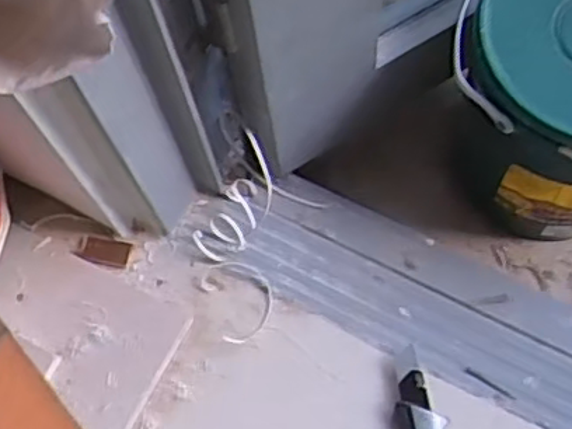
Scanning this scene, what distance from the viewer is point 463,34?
0.55 m

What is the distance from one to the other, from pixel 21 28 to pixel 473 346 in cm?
40.5

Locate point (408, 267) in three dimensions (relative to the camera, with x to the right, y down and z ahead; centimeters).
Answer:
(9.9, 4.2, 64.3)

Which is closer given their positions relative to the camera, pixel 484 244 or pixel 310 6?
pixel 310 6

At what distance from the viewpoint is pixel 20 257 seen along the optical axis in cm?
63.3

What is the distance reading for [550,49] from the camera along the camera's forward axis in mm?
533

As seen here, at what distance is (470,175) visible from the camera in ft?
2.19

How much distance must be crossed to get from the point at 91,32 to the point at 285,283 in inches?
13.23

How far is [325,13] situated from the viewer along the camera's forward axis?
49.8cm

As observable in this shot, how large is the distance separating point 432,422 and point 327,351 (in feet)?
0.31

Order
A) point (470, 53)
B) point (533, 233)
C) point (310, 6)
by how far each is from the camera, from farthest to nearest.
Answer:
point (533, 233) → point (470, 53) → point (310, 6)

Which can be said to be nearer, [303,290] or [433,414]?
[433,414]

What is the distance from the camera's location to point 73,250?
649 millimetres

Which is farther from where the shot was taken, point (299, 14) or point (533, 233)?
point (533, 233)

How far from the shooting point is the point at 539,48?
534 millimetres

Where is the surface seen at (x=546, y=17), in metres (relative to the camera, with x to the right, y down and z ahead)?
(0.178, -0.135, 0.541)

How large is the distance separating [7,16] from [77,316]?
1.078 ft

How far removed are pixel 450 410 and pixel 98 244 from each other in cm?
29.7

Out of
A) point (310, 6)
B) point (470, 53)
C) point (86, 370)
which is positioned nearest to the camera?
point (310, 6)

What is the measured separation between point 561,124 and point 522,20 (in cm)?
8.3

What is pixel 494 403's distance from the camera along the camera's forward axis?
586mm

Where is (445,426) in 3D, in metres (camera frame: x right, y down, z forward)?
(0.113, 0.150, 0.565)

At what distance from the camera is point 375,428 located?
579 mm
